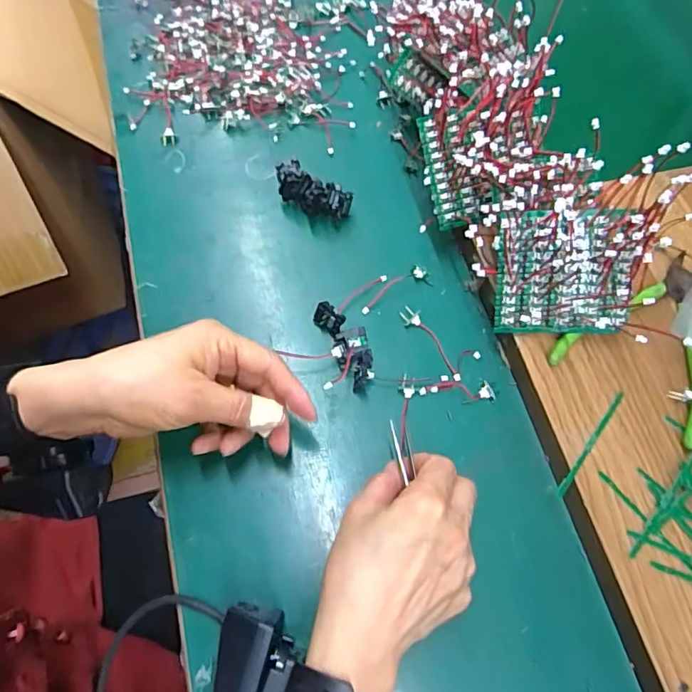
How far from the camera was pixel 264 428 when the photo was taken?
0.310 m

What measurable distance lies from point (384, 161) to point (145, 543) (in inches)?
18.30

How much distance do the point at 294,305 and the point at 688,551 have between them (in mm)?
303

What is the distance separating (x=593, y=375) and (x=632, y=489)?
7.7 centimetres

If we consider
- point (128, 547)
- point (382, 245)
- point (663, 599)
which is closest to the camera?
point (663, 599)

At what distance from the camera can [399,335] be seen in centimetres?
39.3

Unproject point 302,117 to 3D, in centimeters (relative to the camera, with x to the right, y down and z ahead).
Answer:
(-3.9, -20.8, 47.8)

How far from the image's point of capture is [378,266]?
1.356 ft

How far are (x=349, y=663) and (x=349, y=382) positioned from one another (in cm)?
18.1

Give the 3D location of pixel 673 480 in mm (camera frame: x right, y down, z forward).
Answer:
(205, 85, 328)

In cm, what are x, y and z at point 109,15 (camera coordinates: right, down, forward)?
(-23.9, -33.6, 53.1)

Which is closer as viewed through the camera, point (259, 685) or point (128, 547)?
point (259, 685)

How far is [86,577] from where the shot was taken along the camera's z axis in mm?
431

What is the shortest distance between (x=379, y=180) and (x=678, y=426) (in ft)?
0.964

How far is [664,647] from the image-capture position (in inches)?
11.48

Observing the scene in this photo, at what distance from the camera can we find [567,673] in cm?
31.0

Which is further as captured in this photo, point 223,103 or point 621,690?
point 223,103

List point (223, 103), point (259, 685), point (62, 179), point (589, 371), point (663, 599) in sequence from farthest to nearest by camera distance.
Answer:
point (62, 179)
point (223, 103)
point (589, 371)
point (663, 599)
point (259, 685)

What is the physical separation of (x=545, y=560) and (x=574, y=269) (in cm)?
18.7

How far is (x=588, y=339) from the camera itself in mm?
368

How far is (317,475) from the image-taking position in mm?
352

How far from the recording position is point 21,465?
319 millimetres

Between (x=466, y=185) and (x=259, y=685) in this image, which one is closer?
(x=259, y=685)
